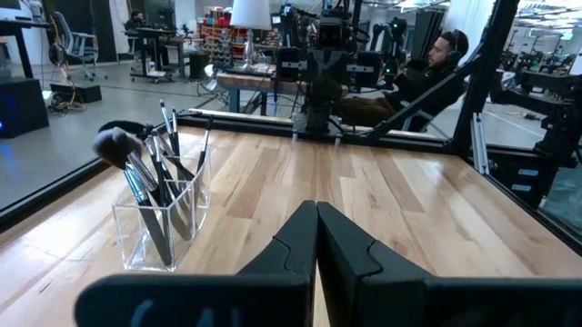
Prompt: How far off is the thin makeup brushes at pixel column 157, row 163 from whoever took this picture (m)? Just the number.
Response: 0.349

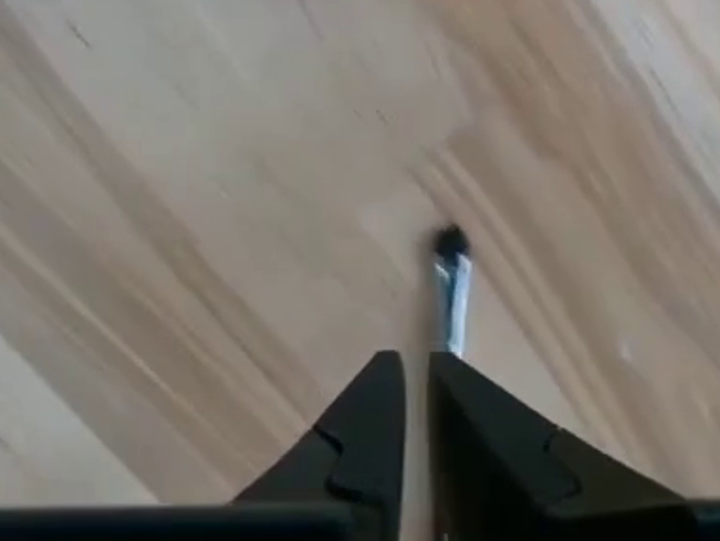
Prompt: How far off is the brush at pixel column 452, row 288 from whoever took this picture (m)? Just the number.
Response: 0.157

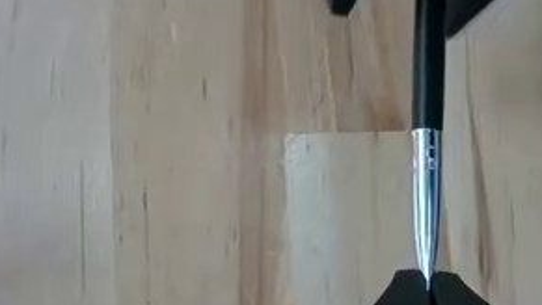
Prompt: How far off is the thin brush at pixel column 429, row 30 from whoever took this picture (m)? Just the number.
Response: 0.113

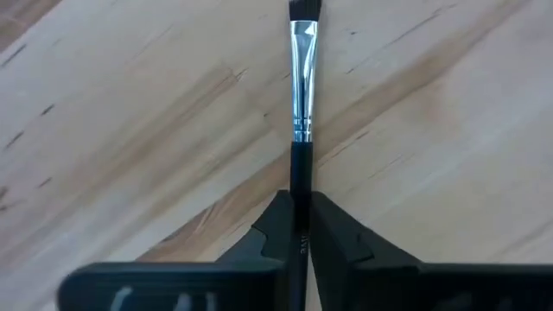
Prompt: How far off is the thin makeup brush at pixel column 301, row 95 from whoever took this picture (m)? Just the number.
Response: 0.091

